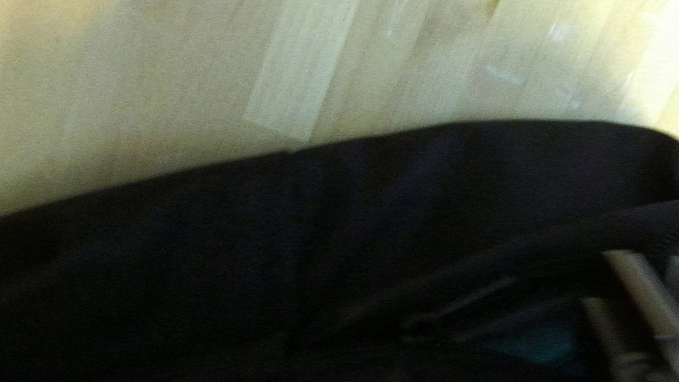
Can you tell if the spot at (x=624, y=353) is closer to the camera than the spot at (x=309, y=113)? True or false?
Answer: true
Report the depth value at the spot at (x=118, y=51). A rough figure will do.
Answer: It's roughly 9 inches from the lens.
Report the point-to-point distance between the spot at (x=344, y=200) and the spot at (x=118, y=51). A rough figure will do.
Answer: It comes to 4 inches.
The spot at (x=344, y=200) closer than 6 inches to the lens? True or false?
Answer: false
what's the real distance the spot at (x=293, y=92) to the spot at (x=70, y=64)
A rough figure will do.
Answer: That's roughly 3 inches.
